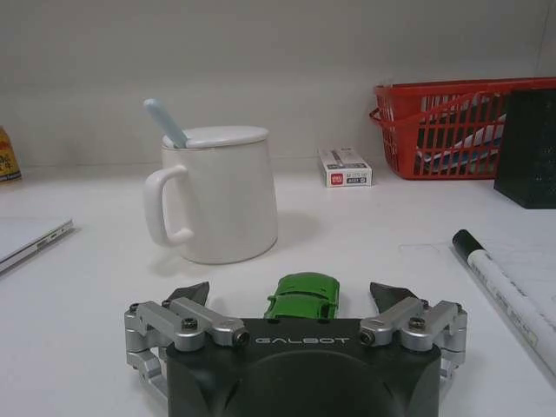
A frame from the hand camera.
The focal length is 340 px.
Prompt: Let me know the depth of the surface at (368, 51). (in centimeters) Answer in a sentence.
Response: From where the picture was taken, the surface at (368, 51) is about 53.5cm away.

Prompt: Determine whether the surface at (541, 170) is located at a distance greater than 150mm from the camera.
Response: Yes

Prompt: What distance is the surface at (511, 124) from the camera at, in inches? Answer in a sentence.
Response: In this image, the depth of the surface at (511, 124) is roughly 14.2in.

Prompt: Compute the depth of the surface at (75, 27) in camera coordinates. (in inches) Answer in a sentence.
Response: The surface at (75, 27) sits 22.6in from the camera.

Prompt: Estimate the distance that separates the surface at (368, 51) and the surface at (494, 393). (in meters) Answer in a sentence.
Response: The distance separating the surface at (368, 51) and the surface at (494, 393) is roughly 0.513m.

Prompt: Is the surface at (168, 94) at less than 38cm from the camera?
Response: No

